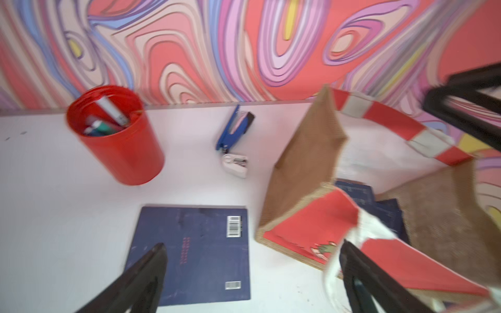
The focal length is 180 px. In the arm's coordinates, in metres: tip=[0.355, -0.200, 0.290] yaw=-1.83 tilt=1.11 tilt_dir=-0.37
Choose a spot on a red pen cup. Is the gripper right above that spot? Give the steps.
Red pen cup: at (127, 151)
Going straight down, the gripper lands at: (215, 278)
Gap right in the picture: about -0.169 m
Gap up in the picture: about 0.156 m
Picture right, in the arm's axes = (cos(yaw), sin(yaw)) = (cos(-1.83), sin(-1.83)) = (-0.256, -0.967)
Picture up, in the arm's axes = (-sin(yaw), cos(yaw)) = (0.967, -0.256)
Move = gap right * picture right + gap up * picture up = -0.169 * (-0.256, -0.967) + 0.156 * (0.967, -0.256) = (0.194, 0.123) m
Target = tip + move = (0.355, -0.200) + (0.194, 0.123) = (0.549, -0.077) m
Length of the move = sqrt(0.194^2 + 0.123^2) = 0.230 m
Lined up (within 0.02 m)? 0.230 >= 0.02, so no
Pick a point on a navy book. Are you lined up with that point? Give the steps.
Navy book: at (204, 235)
Going straight down, the gripper lands at: (215, 278)
Gap right in the picture: about -0.029 m
Gap up in the picture: about 0.065 m
Picture right, in the arm's axes = (cos(yaw), sin(yaw)) = (cos(-1.83), sin(-1.83)) = (-0.256, -0.967)
Picture up, in the arm's axes = (-sin(yaw), cos(yaw)) = (0.967, -0.256)
Move = gap right * picture right + gap up * picture up = -0.029 * (-0.256, -0.967) + 0.065 * (0.967, -0.256) = (0.070, 0.011) m
Target = tip + move = (0.355, -0.200) + (0.070, 0.011) = (0.425, -0.189) m
Length of the move = sqrt(0.070^2 + 0.011^2) = 0.071 m
Lined up (within 0.02 m)? 0.071 >= 0.02, so no
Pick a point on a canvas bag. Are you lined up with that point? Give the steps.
Canvas bag: at (453, 232)
Going straight down, the gripper lands at: (215, 278)
Gap right in the picture: about 0.317 m
Gap up in the picture: about 0.048 m
Picture right, in the arm's axes = (cos(yaw), sin(yaw)) = (cos(-1.83), sin(-1.83)) = (-0.256, -0.967)
Picture up, in the arm's axes = (-sin(yaw), cos(yaw)) = (0.967, -0.256)
Move = gap right * picture right + gap up * picture up = 0.317 * (-0.256, -0.967) + 0.048 * (0.967, -0.256) = (-0.035, -0.319) m
Target = tip + move = (0.355, -0.200) + (-0.035, -0.319) = (0.320, -0.519) m
Length of the move = sqrt((-0.035)^2 + (-0.319)^2) = 0.321 m
Lined up (within 0.02 m)? 0.321 >= 0.02, so no
